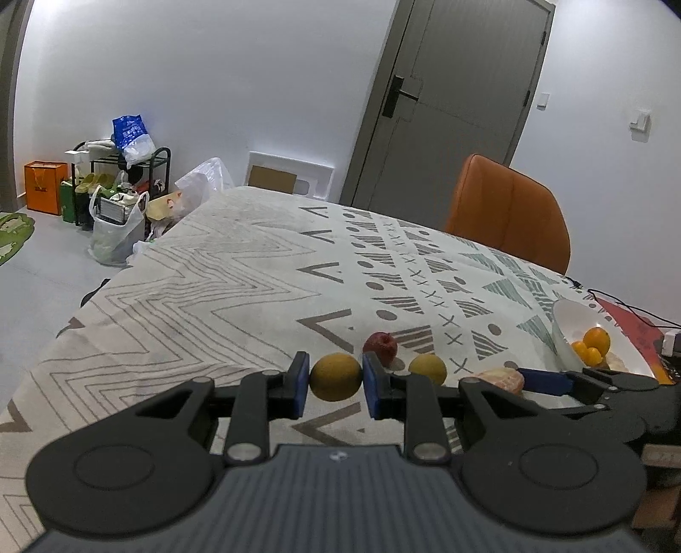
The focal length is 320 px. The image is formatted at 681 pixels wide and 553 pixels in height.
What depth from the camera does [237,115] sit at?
4.643 ft

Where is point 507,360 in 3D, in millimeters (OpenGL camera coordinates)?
(160, -71, -263)

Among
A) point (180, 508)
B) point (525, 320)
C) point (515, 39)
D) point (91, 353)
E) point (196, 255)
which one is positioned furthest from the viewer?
point (515, 39)

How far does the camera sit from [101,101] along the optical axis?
1.246 meters

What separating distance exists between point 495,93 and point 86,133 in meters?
2.434

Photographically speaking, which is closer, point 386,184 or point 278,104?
point 278,104

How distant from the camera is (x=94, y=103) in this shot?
1237 millimetres

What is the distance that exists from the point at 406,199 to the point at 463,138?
483mm

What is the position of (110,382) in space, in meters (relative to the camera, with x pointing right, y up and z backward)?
(-0.131, -0.056, -0.141)

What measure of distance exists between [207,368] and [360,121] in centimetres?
157.0

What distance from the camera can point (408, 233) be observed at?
0.464m

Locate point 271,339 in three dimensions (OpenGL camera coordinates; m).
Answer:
(-0.045, -0.037, -0.210)

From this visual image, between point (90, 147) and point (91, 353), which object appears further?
point (90, 147)

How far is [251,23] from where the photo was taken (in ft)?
3.738

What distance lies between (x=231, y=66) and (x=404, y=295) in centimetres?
159.4

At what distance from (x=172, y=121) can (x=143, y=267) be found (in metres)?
1.625

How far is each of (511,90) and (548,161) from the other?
493 mm

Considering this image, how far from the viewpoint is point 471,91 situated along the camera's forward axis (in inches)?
53.40

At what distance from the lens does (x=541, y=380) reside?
206 millimetres

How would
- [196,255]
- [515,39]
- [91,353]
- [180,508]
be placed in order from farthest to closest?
[515,39] > [196,255] > [91,353] > [180,508]

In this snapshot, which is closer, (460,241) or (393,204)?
(460,241)

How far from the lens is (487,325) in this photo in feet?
0.958

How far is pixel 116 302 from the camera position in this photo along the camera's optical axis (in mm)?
192
